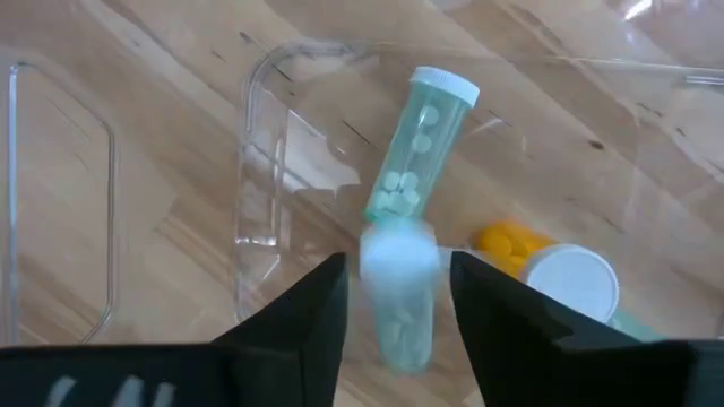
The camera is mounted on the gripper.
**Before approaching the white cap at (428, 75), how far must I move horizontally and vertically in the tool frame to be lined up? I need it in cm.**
1.1 right, 5.3 up

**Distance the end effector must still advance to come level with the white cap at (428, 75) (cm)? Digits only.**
4.5

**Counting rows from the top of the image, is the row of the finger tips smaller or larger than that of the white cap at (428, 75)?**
larger

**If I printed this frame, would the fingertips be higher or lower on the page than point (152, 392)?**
higher

